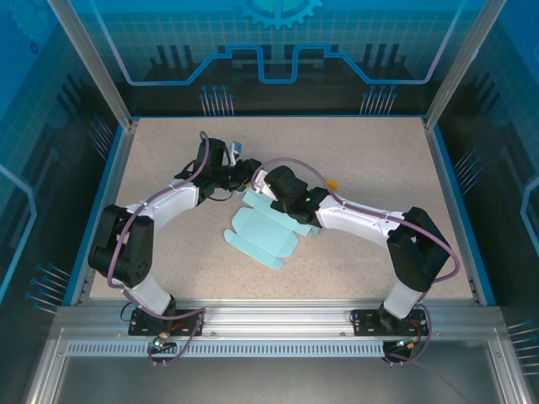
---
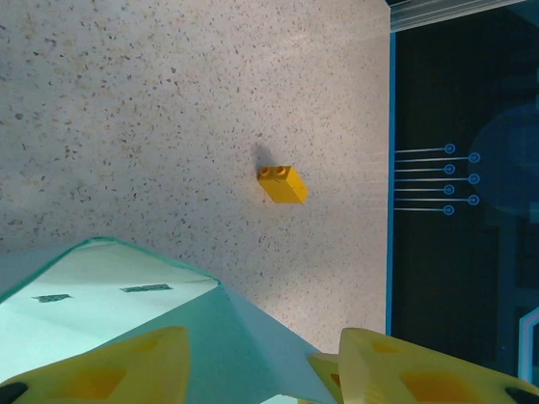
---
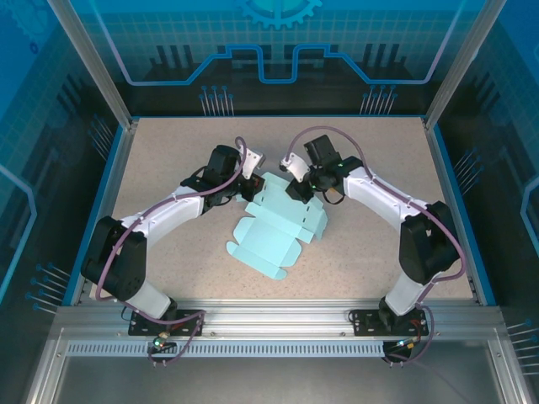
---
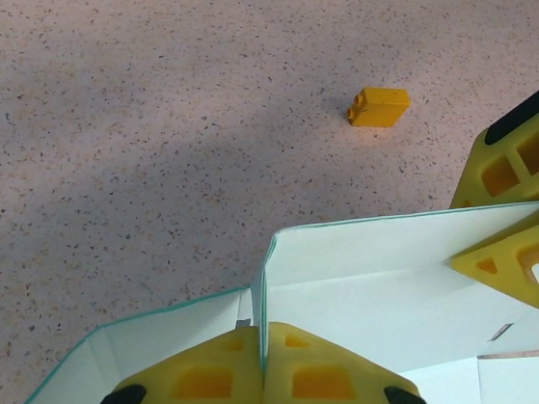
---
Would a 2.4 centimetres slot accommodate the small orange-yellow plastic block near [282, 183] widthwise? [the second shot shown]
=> nope
